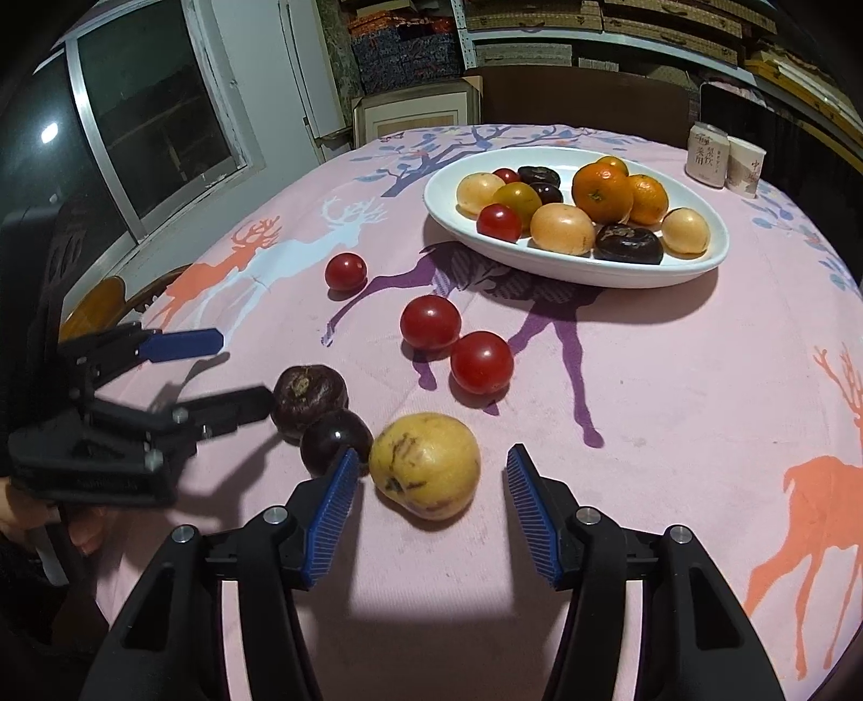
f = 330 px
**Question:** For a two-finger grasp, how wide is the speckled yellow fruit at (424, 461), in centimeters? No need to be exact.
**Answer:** around 4 cm

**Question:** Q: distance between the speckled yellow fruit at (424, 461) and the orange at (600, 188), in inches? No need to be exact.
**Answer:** around 8 in

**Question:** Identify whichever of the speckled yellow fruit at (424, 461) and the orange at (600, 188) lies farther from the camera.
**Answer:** the orange

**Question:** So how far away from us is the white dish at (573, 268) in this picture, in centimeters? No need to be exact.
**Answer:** around 16 cm

